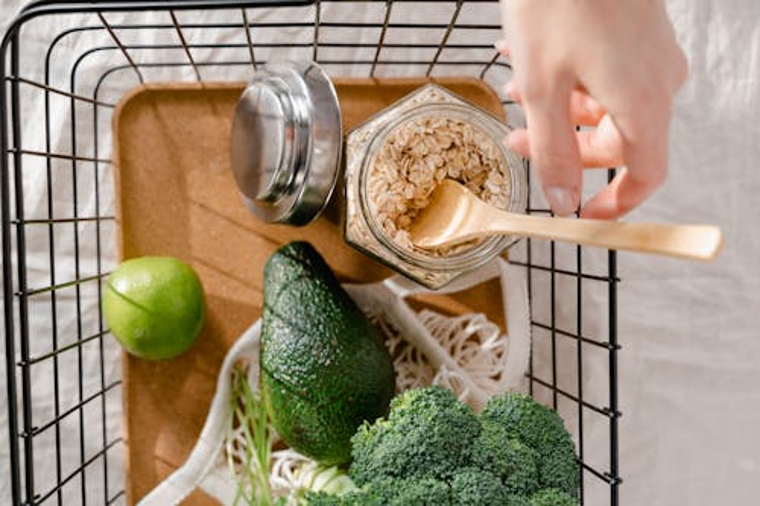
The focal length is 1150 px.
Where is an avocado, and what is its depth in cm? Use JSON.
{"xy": [318, 357], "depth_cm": 58.3}
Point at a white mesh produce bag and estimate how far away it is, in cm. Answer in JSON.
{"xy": [414, 365], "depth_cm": 64.0}
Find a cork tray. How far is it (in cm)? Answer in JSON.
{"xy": [221, 246], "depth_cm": 64.9}
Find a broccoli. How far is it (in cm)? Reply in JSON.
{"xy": [459, 456], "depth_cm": 54.0}
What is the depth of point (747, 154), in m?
0.68
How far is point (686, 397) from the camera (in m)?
0.69
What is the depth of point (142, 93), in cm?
64.3
